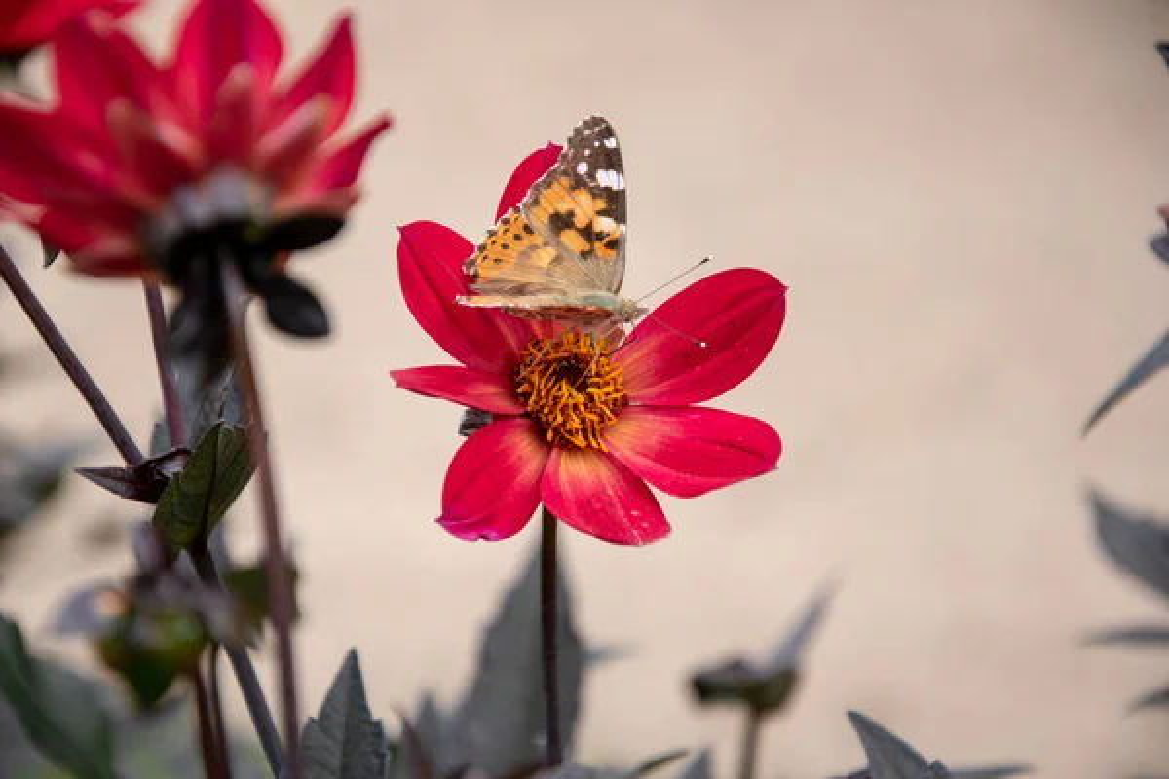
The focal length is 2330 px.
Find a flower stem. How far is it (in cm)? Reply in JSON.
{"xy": [550, 637], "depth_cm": 34.0}
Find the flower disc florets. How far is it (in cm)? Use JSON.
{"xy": [571, 390], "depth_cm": 37.4}
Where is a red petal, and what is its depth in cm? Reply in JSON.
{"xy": [692, 448], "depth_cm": 36.8}
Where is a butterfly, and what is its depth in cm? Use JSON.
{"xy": [562, 240], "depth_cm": 37.8}
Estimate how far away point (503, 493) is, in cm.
34.4
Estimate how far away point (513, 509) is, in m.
0.343
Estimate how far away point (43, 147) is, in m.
0.293
